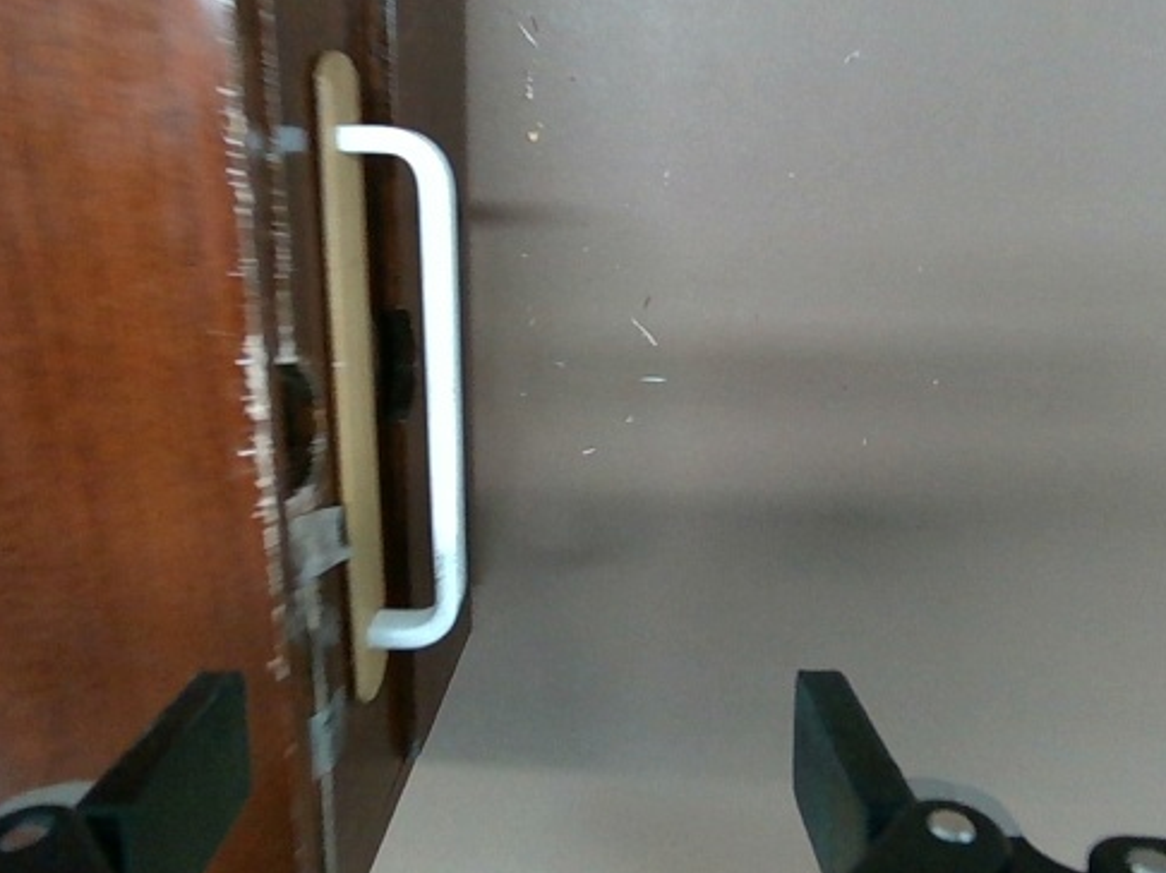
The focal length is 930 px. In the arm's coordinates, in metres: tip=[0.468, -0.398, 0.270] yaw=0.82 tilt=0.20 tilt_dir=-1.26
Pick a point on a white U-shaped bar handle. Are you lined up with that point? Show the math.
White U-shaped bar handle: at (397, 624)
Where the gripper would land: (615, 323)
Offset right in the picture ≈ -0.060 m
Offset up in the picture ≈ -0.057 m
Picture right, in the arm's axes = (cos(yaw), sin(yaw)) = (cos(0.82), sin(0.82)) = (0.682, 0.731)
Picture up, in the arm's axes = (-sin(yaw), cos(yaw)) = (-0.731, 0.682)
Move = offset right * picture right + offset up * picture up = -0.060 * (0.682, 0.731) + (-0.057) * (-0.731, 0.682) = (0.001, -0.083) m
Goal = tip + move = (0.468, -0.398) + (0.001, -0.083) = (0.469, -0.481) m
Length of the move = sqrt(0.001^2 + (-0.083)^2) = 0.083 m
Lined up (within 0.02 m)? 0.083 >= 0.02, so no
